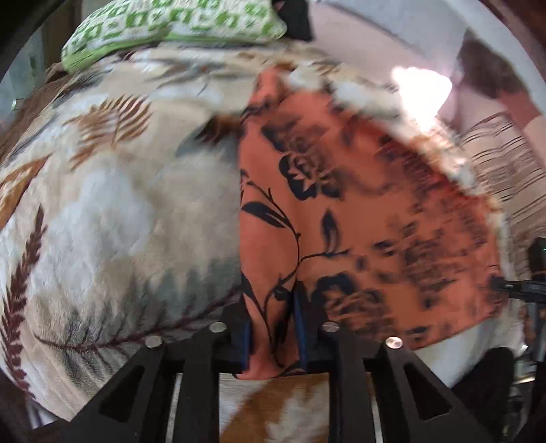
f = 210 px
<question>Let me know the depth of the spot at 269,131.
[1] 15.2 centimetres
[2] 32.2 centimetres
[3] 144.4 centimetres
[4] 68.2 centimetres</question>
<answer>1</answer>
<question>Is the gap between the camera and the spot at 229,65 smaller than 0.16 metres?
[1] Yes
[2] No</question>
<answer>2</answer>
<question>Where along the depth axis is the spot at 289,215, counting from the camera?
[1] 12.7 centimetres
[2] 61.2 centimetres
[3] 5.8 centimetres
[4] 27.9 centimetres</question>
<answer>1</answer>
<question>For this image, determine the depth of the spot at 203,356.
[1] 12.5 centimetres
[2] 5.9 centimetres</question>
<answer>2</answer>
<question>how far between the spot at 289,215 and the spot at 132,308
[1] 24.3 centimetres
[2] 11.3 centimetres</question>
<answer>2</answer>
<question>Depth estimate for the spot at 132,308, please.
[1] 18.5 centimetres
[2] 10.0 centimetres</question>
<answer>2</answer>
